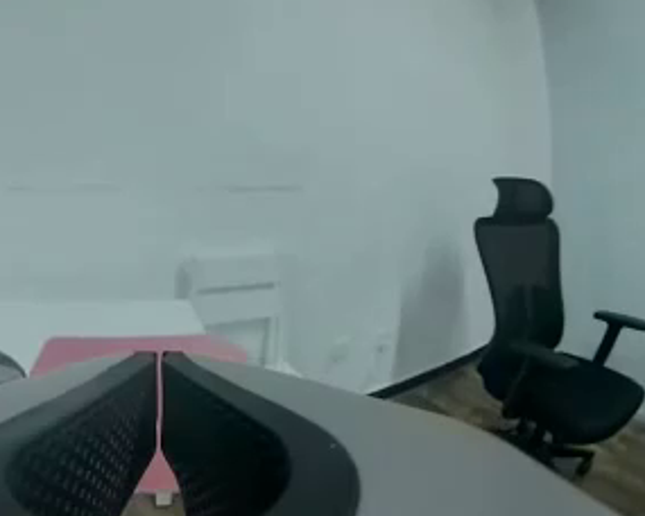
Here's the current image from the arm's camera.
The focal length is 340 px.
### How distant is the thin pink strip seen at <87, 349> from point <274, 37>? In m, please. A rough figure will do. Answer in a sentence. If it isn't there, say not visible.
It's about 1.2 m.

### Which is farther away in this picture, point <297, 62> or point <417, 388>? Answer in a sentence.
It's point <417, 388>.

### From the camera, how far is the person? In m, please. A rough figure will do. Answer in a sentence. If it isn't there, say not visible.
not visible

